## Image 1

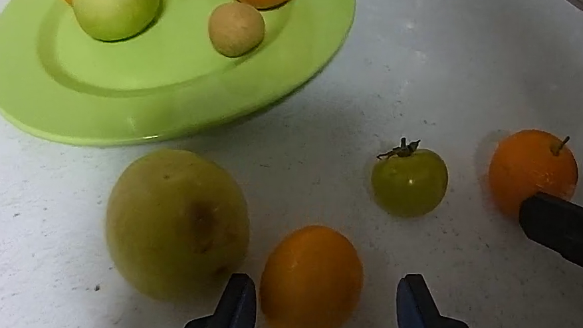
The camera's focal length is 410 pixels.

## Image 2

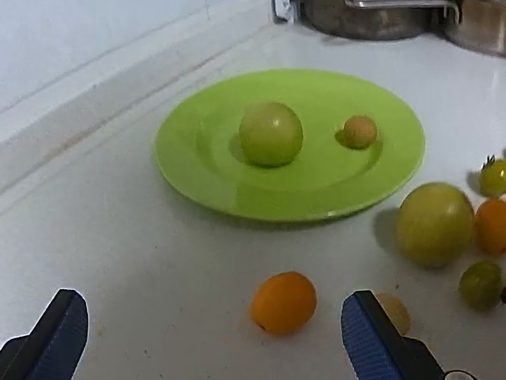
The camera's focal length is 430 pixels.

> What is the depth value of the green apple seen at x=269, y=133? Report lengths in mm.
309 millimeters
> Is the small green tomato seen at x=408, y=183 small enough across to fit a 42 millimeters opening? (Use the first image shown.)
yes
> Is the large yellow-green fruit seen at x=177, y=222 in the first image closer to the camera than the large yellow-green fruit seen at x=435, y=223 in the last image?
yes
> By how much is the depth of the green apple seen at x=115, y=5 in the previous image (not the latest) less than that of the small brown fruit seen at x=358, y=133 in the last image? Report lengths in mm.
148 millimeters
